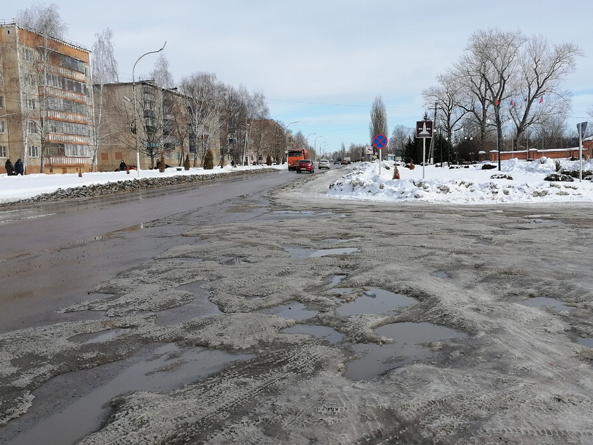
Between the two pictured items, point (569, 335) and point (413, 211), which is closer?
point (569, 335)

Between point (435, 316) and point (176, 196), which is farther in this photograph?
point (176, 196)

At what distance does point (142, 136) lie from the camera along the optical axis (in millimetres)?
67128

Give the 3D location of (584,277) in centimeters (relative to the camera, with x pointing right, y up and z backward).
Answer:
(388, -74, -613)

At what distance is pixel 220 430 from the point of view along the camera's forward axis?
277cm

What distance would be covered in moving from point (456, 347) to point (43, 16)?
48.2 m

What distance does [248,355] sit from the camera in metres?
3.90

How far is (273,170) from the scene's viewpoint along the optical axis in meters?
72.2

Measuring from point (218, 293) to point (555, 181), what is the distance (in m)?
20.8

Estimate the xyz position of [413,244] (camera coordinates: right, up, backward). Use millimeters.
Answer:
(2261, -425, -8792)

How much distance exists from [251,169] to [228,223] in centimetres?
5917

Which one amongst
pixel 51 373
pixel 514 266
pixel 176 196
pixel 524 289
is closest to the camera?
pixel 51 373

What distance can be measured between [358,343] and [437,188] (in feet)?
56.9

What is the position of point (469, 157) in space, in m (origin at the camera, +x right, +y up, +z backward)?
(25.78, 9.65, -67.07)

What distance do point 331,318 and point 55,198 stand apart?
22203 mm

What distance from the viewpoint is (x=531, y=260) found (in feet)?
23.8

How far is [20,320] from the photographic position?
193 inches

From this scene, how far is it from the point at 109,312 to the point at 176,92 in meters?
59.6

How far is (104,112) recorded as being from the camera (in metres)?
51.1

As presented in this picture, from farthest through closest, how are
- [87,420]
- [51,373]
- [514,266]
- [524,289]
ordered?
[514,266] > [524,289] > [51,373] > [87,420]

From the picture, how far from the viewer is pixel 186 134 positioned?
65.8 meters

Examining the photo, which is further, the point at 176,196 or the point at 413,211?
the point at 176,196

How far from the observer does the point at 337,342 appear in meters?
4.14
